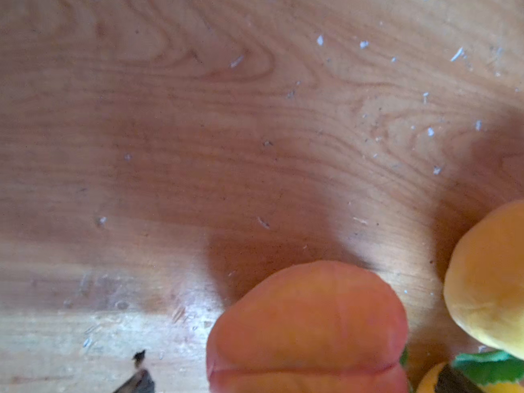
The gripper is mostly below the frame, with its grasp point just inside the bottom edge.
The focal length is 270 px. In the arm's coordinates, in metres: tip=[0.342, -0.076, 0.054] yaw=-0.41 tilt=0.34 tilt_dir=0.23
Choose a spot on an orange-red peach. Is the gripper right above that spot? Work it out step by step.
Orange-red peach: at (308, 364)
Where the gripper would land: (287, 383)
Gap right in the image ≈ 0.002 m
Gap up in the image ≈ 0.020 m
Image right, in the arm's axes = (cos(yaw), sin(yaw)) = (cos(-0.41), sin(-0.41)) = (0.917, -0.399)
Image up, in the arm's axes = (-sin(yaw), cos(yaw)) = (0.399, 0.917)
Move = gap right * image right + gap up * image up = 0.002 * (0.917, -0.399) + 0.020 * (0.399, 0.917) = (0.010, 0.018) m
New position = tip + move = (0.342, -0.076) + (0.010, 0.018) = (0.352, -0.058) m
Distance to move = sqrt(0.010^2 + 0.018^2) = 0.021 m
Lined up (within 0.02 m)? 0.021 >= 0.02, so no
